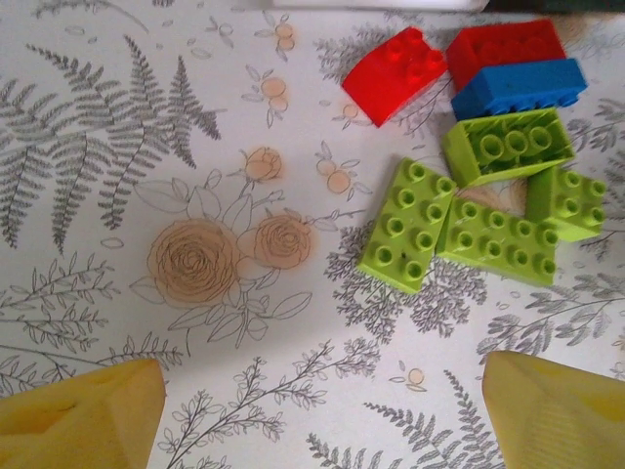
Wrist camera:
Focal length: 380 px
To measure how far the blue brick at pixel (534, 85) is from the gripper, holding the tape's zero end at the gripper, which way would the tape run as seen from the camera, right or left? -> Right.
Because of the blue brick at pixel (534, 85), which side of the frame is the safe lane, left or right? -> Left.
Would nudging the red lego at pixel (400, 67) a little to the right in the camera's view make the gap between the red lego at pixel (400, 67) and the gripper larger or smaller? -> Larger.
